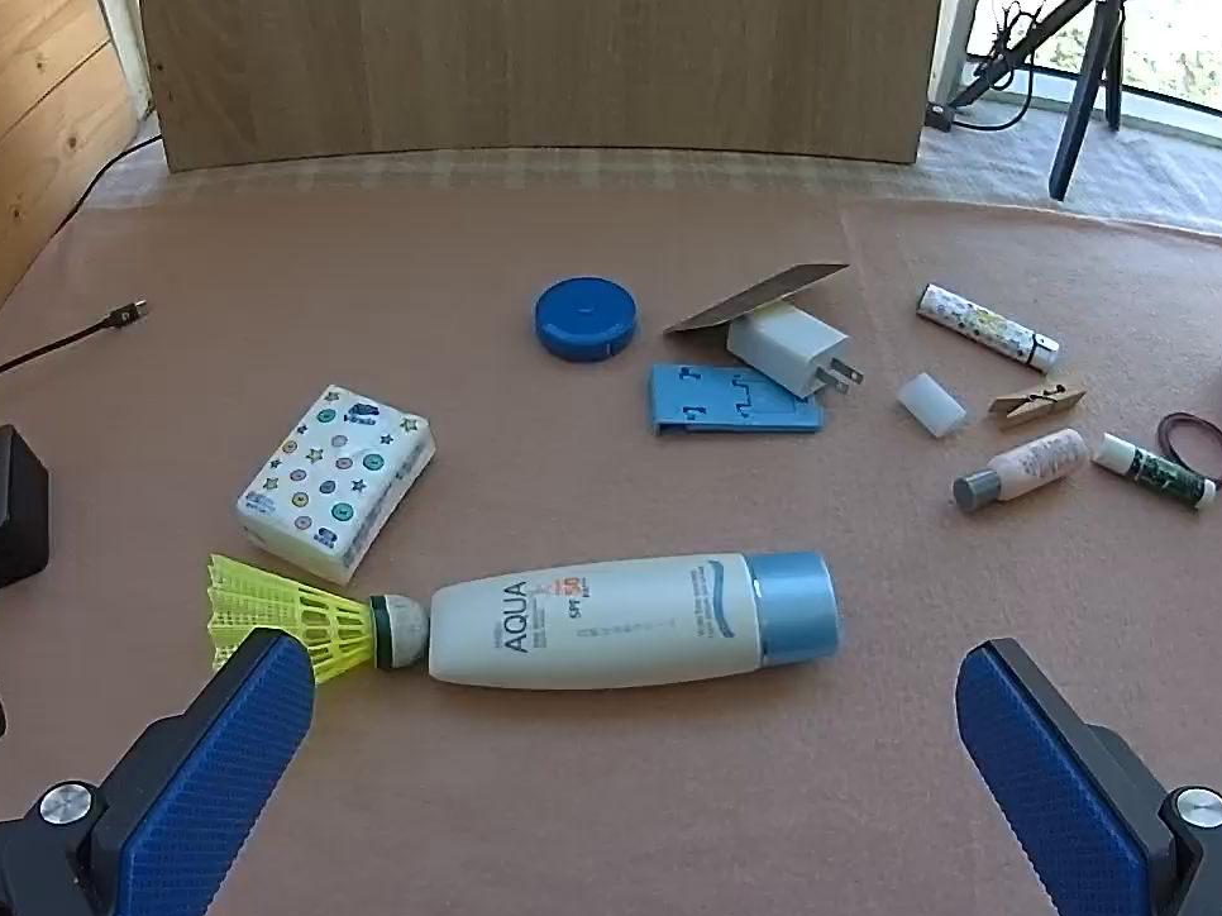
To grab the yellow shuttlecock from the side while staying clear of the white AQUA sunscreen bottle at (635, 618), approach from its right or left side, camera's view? left
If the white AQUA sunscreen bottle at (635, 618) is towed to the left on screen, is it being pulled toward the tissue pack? yes
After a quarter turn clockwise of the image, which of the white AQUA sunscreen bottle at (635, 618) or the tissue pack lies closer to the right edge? the tissue pack
